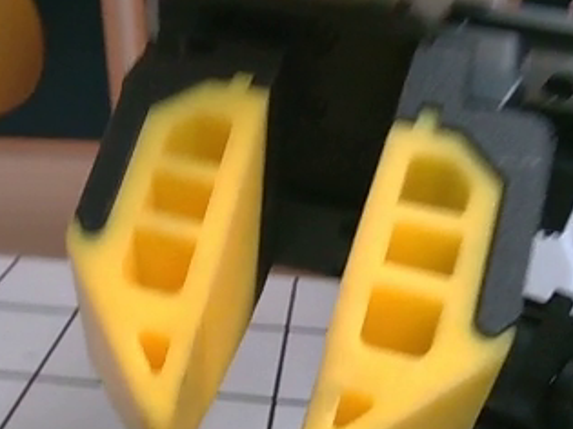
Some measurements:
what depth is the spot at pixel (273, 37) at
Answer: The spot at pixel (273, 37) is at a depth of 5.6 inches.
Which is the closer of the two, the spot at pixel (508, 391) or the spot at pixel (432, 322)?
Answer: Comparing how far the spot at pixel (508, 391) and the spot at pixel (432, 322) are from the camera, the nearer is the spot at pixel (432, 322).
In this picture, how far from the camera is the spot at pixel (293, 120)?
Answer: The estimated depth of the spot at pixel (293, 120) from the camera is 6.0 inches.
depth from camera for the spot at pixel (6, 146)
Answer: The spot at pixel (6, 146) sits 30.7 inches from the camera.
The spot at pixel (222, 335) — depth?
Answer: Seen from the camera, the spot at pixel (222, 335) lies at a depth of 5.0 inches.
